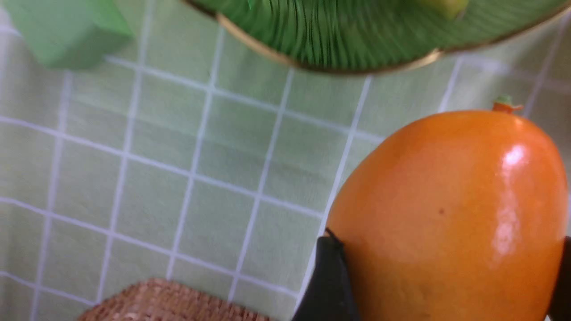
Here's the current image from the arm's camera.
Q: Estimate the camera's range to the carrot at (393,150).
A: not in view
Q: distance from the spot at pixel (116,145) to the spot at pixel (411,152)?
A: approximately 7.2 inches
Q: Estimate the distance that separates the spot at pixel (441,291) and the spot at pixel (533,222).
A: approximately 1.1 inches
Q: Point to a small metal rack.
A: no small metal rack in view
Q: Locate the mango and estimate the distance from the camera (inches).
A: (446,209), 3.8 inches
